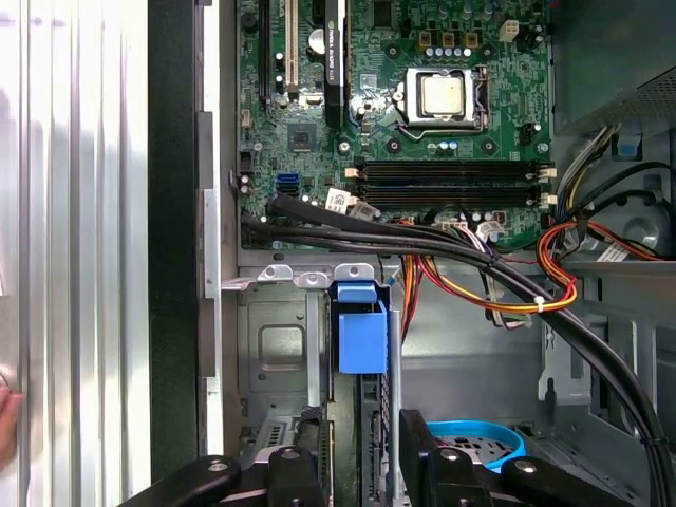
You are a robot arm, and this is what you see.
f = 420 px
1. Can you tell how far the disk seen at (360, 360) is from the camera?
7.1 inches
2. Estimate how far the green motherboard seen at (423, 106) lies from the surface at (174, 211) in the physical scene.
9.0 inches
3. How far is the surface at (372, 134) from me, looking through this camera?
12.8 inches
